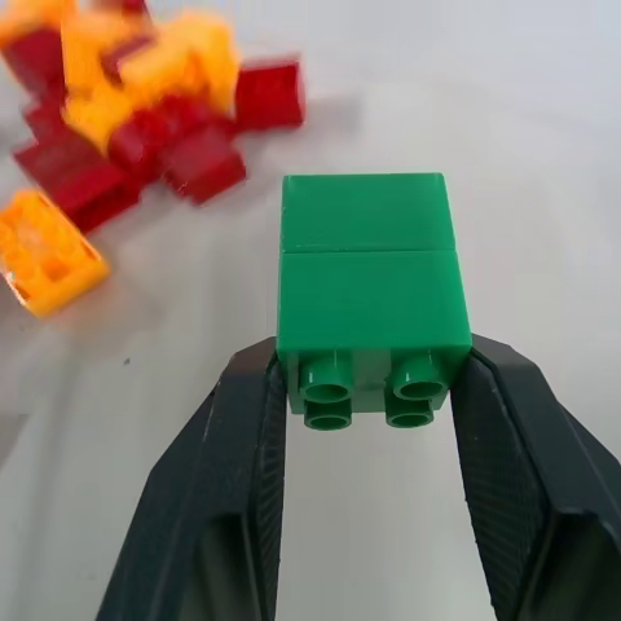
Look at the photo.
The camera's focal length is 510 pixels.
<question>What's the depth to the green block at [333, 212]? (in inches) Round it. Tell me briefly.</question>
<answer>In camera coordinates, the green block at [333, 212] has a depth of 4 in.</answer>
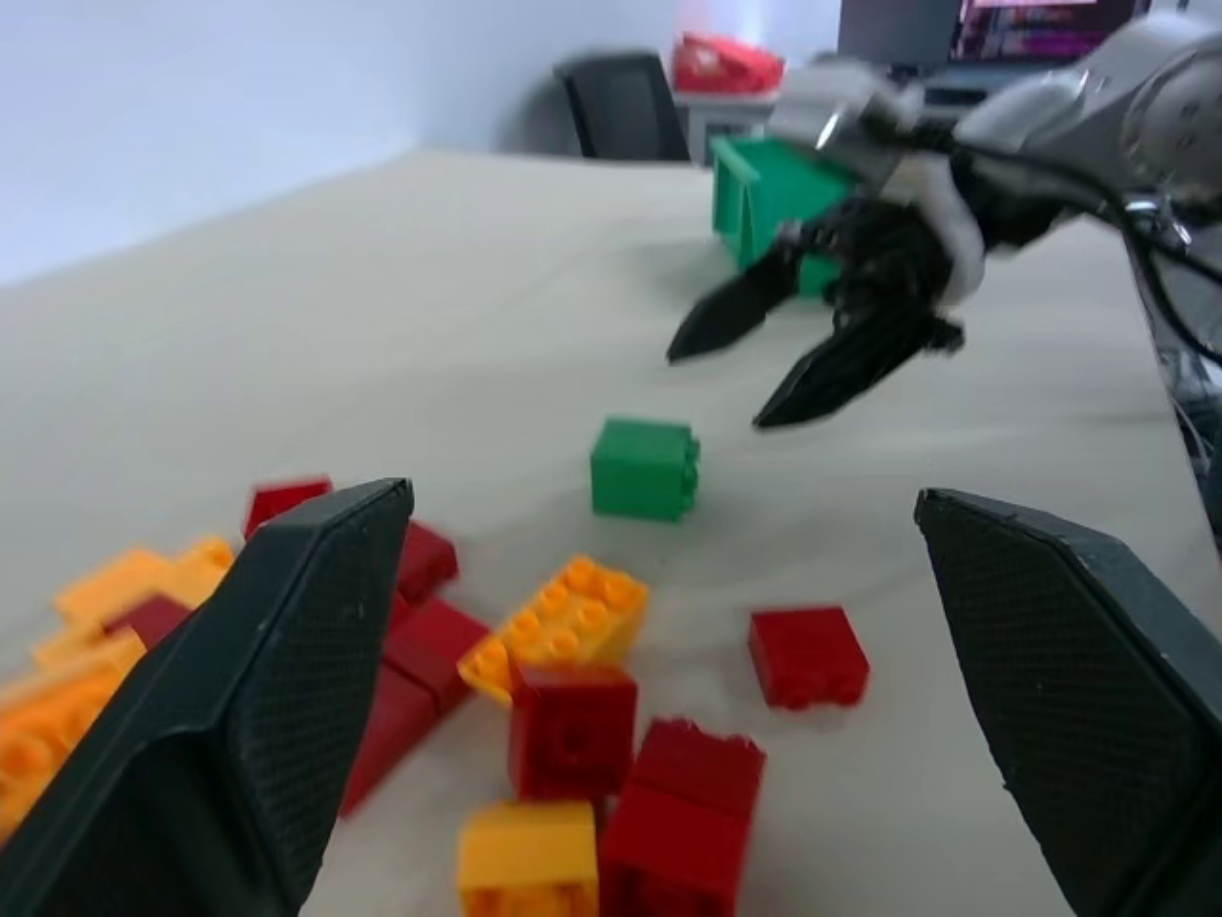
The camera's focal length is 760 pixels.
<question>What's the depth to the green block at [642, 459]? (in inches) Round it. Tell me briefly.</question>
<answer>In camera coordinates, the green block at [642, 459] has a depth of 12 in.</answer>
